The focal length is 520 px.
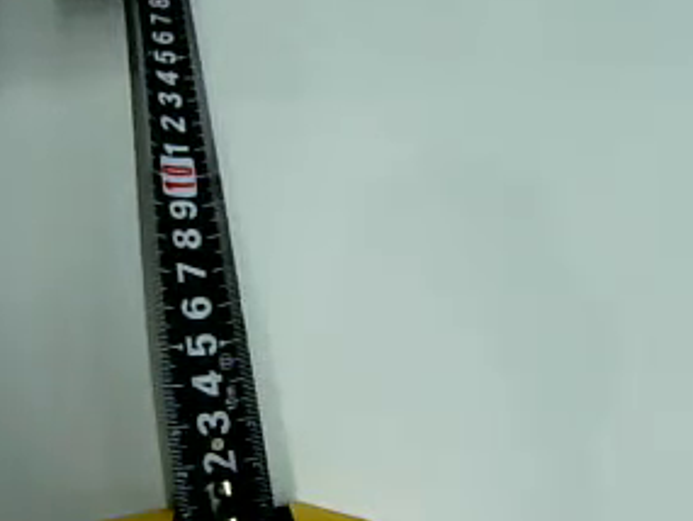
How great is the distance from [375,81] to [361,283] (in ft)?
0.253

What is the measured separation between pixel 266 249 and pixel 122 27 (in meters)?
0.109

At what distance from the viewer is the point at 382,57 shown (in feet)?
0.613

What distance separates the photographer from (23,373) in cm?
12.6

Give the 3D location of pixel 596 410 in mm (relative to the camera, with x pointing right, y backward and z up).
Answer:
(88, -158, -50)

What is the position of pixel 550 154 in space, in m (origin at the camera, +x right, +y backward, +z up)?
(0.081, -0.186, 0.039)

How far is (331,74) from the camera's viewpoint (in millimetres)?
180

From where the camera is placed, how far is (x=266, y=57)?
0.178 metres

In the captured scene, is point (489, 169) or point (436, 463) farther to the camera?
point (489, 169)

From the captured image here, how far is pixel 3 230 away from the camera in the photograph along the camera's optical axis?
0.138 metres

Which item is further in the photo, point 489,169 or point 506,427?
point 489,169

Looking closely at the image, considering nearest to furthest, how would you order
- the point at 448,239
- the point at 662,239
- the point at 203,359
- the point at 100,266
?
1. the point at 203,359
2. the point at 100,266
3. the point at 448,239
4. the point at 662,239

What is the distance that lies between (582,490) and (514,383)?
0.047m

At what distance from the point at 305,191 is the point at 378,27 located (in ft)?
0.267

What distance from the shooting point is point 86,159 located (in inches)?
5.97

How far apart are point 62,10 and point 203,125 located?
4.06 inches

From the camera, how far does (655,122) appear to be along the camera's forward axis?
0.207 meters

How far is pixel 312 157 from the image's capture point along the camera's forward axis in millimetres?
167

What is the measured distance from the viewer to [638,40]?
22.6 cm

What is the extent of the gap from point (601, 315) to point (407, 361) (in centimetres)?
7.7

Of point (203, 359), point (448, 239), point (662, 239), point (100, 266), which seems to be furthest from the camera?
point (662, 239)

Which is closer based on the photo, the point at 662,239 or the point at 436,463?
the point at 436,463

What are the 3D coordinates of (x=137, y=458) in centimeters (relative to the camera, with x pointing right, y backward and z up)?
(-5.5, -12.6, -5.5)
